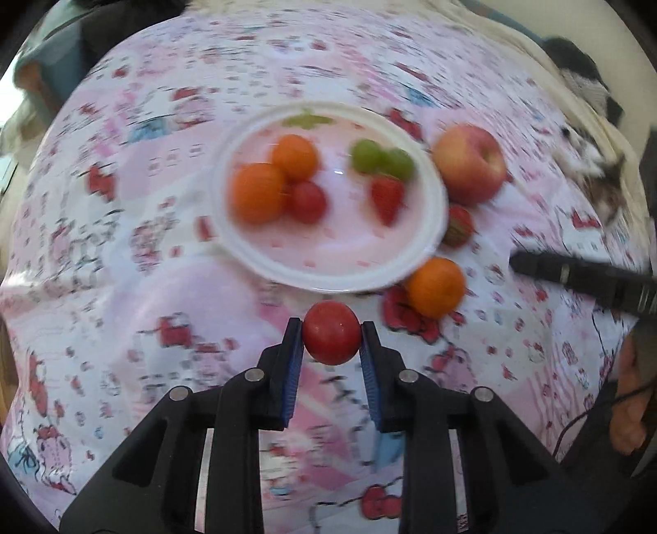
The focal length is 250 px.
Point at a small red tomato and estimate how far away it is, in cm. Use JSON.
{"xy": [331, 329], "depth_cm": 10.0}
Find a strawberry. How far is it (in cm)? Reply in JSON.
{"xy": [386, 192], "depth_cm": 19.0}
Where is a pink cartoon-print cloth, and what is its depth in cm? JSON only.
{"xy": [124, 301], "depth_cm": 13.7}
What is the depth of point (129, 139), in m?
0.17
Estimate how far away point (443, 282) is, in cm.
15.5
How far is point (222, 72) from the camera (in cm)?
24.2
